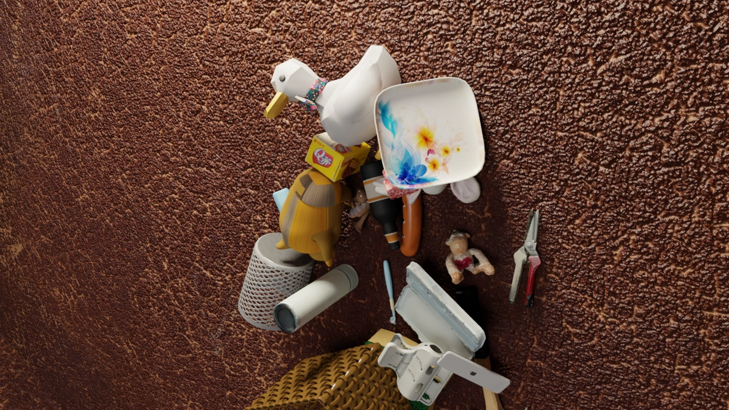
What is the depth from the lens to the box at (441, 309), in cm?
106.8
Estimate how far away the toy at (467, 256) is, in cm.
100.9
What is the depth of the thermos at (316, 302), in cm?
113.7
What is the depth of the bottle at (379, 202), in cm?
106.1
